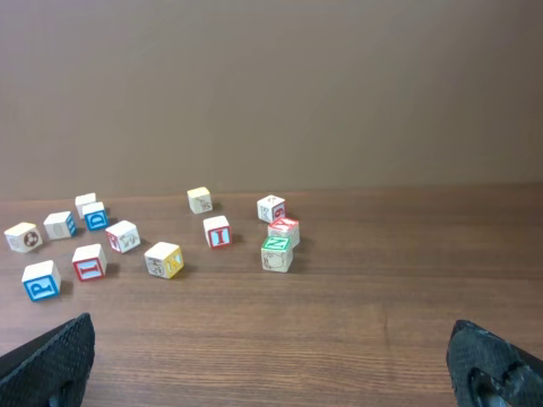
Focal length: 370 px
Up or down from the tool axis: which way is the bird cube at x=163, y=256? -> down
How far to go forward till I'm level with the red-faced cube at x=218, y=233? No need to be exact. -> about 35 cm
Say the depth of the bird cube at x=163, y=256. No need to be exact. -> about 42 cm
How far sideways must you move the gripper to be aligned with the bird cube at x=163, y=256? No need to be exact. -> 13 cm left
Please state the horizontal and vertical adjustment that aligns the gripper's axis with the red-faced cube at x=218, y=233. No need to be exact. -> 7 cm left, then 16 cm down
